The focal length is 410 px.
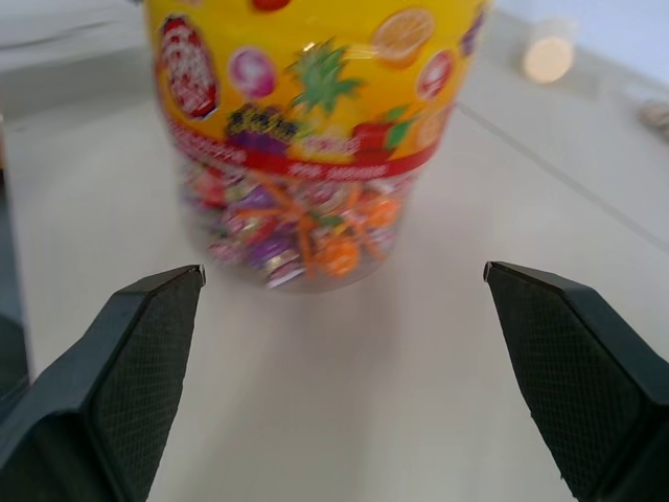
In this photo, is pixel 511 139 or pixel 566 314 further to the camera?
pixel 511 139

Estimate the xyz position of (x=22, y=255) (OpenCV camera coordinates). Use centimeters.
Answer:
(-15.7, 0.3, 21.0)

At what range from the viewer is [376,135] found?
141 millimetres

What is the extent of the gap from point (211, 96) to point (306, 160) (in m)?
0.038

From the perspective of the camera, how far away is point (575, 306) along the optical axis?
7.0 centimetres

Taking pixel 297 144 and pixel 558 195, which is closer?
pixel 297 144

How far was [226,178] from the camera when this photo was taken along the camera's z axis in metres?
0.163

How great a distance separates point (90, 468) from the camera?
0.190ft

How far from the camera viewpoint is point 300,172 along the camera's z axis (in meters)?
0.150

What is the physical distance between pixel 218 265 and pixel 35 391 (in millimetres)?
160

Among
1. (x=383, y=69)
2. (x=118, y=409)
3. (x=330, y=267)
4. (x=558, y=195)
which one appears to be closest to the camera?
(x=118, y=409)

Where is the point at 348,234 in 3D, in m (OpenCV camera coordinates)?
(0.009, -0.007, 0.187)

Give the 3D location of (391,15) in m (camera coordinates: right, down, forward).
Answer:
(0.018, -0.067, 0.116)

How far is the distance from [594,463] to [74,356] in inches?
3.21

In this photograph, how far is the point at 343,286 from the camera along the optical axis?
211 millimetres

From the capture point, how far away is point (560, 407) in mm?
72

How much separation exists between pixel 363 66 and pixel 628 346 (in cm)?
10.1

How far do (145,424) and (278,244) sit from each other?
124mm

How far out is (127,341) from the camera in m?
0.064

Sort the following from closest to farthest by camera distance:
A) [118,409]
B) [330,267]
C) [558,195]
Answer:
[118,409] < [330,267] < [558,195]

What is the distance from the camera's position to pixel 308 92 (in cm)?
12.9

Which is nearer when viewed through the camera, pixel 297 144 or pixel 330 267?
pixel 297 144

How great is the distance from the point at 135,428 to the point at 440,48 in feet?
0.425
